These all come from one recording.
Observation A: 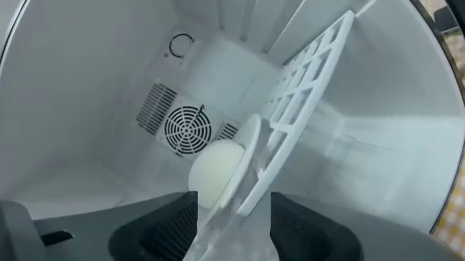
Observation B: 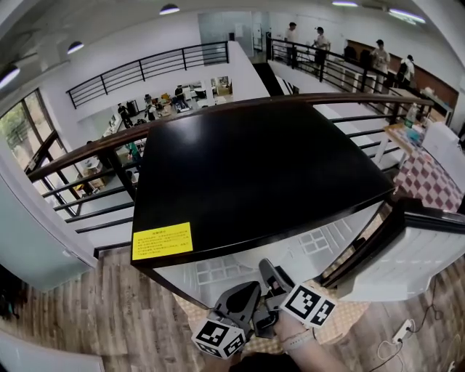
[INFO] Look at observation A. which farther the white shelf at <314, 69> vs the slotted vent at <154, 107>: slotted vent
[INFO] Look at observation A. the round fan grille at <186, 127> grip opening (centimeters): 8.3
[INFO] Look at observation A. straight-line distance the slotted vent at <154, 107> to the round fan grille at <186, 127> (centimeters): 7.1
